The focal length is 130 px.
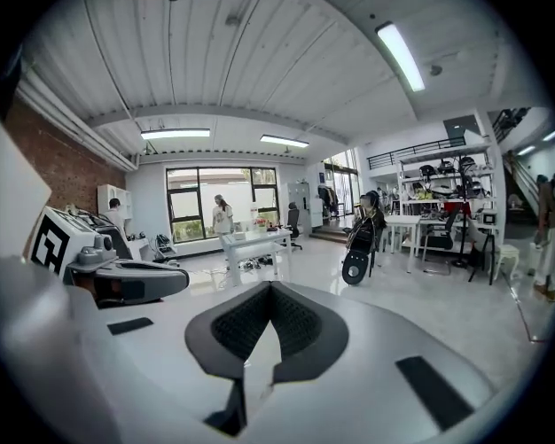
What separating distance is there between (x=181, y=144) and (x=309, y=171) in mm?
4266

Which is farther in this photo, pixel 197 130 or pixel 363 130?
pixel 363 130

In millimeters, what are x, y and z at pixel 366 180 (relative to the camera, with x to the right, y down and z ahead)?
(3124, -1434, 4104)

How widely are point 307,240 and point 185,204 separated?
3.827 m

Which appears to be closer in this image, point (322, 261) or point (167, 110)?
point (167, 110)

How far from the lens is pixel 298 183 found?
4352mm

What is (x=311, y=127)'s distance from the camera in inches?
92.53

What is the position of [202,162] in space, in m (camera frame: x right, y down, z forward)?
(-2.184, -1.735, 3.395)

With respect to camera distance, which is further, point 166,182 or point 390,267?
point 166,182

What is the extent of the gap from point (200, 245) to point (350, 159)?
5.733m

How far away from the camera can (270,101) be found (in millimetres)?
1755

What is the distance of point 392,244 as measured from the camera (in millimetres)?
2250

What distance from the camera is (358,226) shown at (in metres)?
1.561

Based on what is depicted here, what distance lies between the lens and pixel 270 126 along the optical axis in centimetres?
251.9

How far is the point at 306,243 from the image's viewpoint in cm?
387.2

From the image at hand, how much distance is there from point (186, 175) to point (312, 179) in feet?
14.177

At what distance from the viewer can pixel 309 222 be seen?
15.258ft

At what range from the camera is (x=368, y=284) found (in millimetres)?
1509

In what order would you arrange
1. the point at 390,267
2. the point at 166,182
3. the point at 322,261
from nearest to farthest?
the point at 390,267
the point at 322,261
the point at 166,182

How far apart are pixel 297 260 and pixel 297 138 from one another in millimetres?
2969

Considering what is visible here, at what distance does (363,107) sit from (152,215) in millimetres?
5423

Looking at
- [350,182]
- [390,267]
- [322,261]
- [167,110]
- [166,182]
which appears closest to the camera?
[167,110]

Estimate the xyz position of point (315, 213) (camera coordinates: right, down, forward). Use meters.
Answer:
(1.335, -0.311, 4.657)
